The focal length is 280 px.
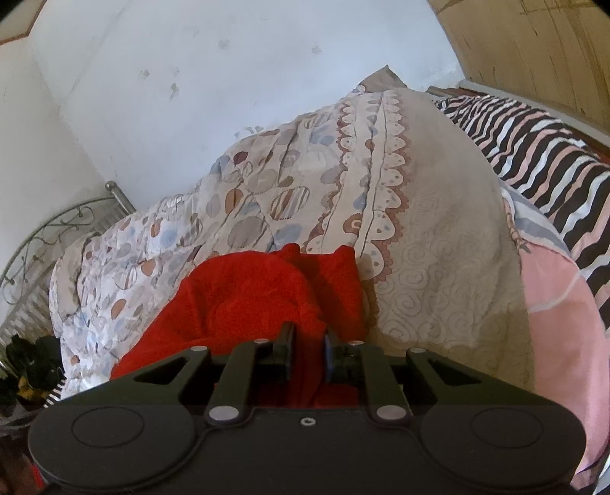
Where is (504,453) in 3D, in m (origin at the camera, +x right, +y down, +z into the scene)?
(0.038, 0.037, 0.036)

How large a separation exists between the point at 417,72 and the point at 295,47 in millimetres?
574

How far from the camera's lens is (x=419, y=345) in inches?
6.53

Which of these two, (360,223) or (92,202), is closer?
(360,223)

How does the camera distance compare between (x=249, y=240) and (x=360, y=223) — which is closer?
(x=360, y=223)

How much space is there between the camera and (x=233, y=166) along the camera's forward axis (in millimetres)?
650

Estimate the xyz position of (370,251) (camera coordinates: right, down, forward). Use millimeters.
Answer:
(58, -9, 260)

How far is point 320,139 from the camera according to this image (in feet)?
1.77

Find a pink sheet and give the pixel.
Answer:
[561,305]

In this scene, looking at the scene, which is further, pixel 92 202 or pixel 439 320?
pixel 92 202

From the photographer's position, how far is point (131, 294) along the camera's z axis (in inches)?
24.12

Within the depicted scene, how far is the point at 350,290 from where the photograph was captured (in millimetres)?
176

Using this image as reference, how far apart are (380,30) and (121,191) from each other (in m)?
1.95

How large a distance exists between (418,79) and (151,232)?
1256mm

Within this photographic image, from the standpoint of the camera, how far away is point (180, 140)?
4.739 ft

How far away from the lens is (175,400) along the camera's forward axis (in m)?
0.06

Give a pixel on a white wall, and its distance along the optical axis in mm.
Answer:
(191, 95), 1266 mm

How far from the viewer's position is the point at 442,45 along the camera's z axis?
0.91m

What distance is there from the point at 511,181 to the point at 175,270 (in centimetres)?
61.0

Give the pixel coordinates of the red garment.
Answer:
[248,301]
